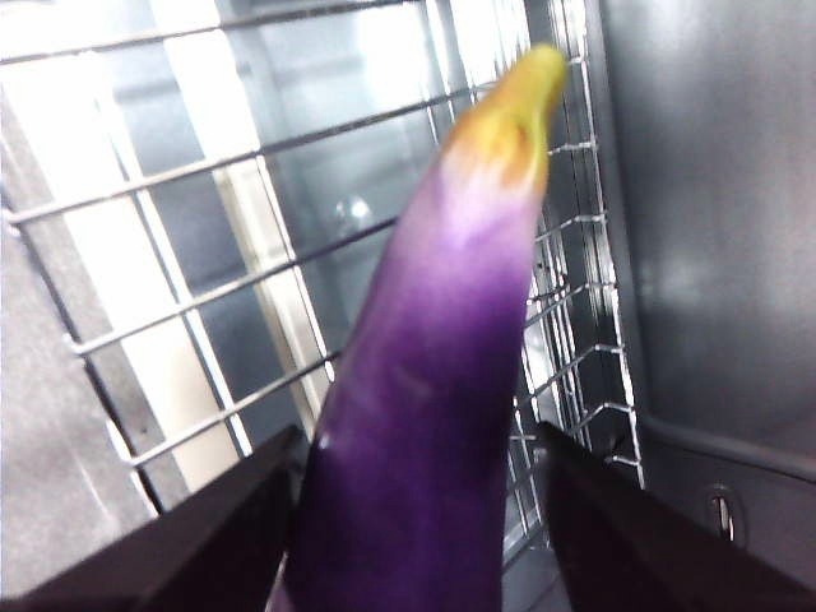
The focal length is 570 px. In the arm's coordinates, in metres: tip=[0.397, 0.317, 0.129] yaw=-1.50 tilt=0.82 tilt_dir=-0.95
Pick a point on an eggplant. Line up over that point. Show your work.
Eggplant: pixel (434, 383)
Going straight down, the gripper lands at: (422, 442)
Offset right in the image ≈ -0.012 m (as if seen from straight overhead; perspective puts the point's pixel right of the landing spot)
Offset up in the image ≈ 0.015 m
Image right, in the arm's axes = (cos(yaw), sin(yaw)) = (cos(-1.50), sin(-1.50)) = (0.071, -0.997)
Image up, in the arm's axes = (-sin(yaw), cos(yaw)) = (0.997, 0.071)
Move = offset right × image right + offset up × image up = -0.012 × (0.071, -0.997) + 0.015 × (0.997, 0.071) = (0.014, 0.013) m
New position = tip + move = (0.397, 0.317) + (0.014, 0.013) = (0.411, 0.330) m
Distance to move = √(0.014² + 0.013²) = 0.019 m
Lined up before the move (within 0.02 m)? 0.019 < 0.02, so yes
